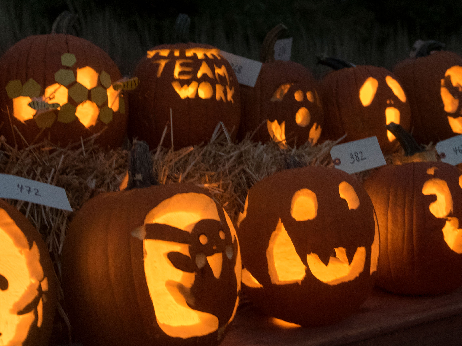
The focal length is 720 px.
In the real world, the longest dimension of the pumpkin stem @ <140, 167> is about 7.3 centimeters.
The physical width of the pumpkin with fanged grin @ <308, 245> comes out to 23.3 centimeters.
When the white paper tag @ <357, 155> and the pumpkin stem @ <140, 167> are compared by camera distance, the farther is the white paper tag.
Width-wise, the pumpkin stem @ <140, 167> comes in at 3.8 centimeters.
